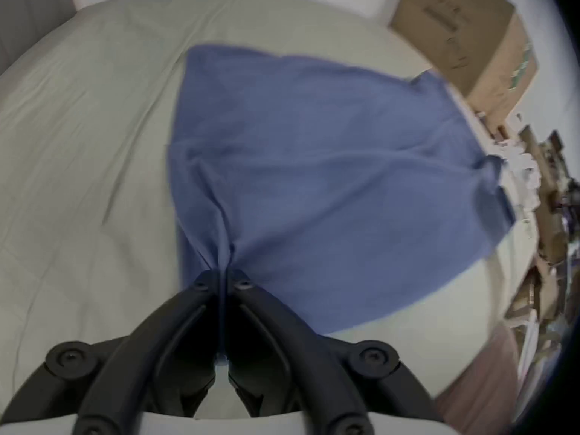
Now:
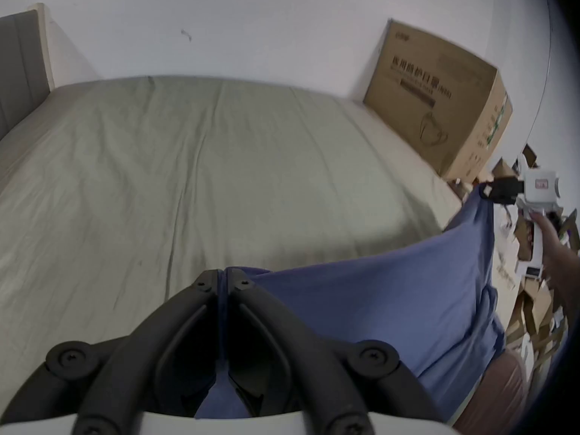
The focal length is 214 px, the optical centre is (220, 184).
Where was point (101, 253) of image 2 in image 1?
[120, 67]
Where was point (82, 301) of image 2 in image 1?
[93, 96]
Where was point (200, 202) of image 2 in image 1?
[213, 39]
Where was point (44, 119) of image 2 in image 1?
[75, 23]
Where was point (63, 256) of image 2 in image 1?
[85, 76]
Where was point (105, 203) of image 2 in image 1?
[129, 45]
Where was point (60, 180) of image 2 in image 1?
[90, 43]
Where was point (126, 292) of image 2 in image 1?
[135, 84]
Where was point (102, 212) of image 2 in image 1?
[125, 49]
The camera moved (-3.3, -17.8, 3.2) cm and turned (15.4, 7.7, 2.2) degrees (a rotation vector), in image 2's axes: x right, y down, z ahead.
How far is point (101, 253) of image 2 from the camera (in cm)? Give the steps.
Same point in image 1: (120, 67)
Lens distortion: too large to triangulate
Estimated depth ≈ 23.8 cm
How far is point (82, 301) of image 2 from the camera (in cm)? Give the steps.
Same point in image 1: (93, 96)
Lens distortion: too large to triangulate
Estimated depth ≈ 18.9 cm
